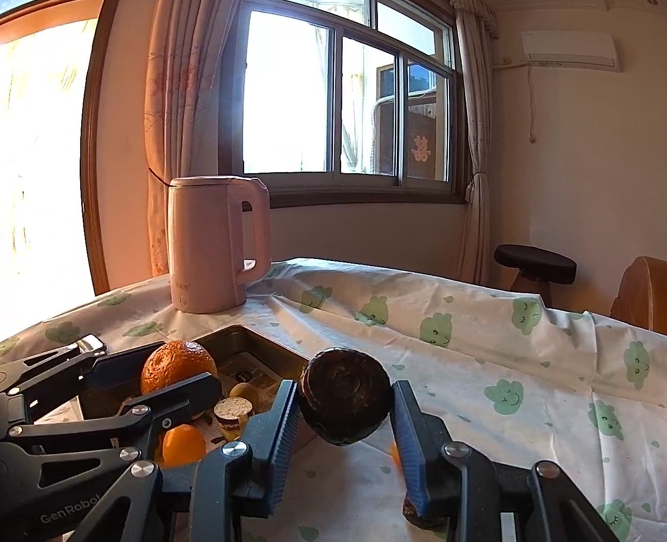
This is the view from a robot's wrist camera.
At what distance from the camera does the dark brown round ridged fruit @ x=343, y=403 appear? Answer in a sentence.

From the viewpoint of this photo, the dark brown round ridged fruit @ x=343, y=403 is 104 mm away.

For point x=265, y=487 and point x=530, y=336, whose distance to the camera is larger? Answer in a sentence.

Between point x=265, y=487 and point x=530, y=336, the object deeper in the scene is point x=530, y=336.

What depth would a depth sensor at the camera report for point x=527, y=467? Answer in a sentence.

Relative to the camera, point x=527, y=467 sits at a depth of 178 mm.

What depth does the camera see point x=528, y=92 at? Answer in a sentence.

Point x=528, y=92 sits 1865 mm from the camera.

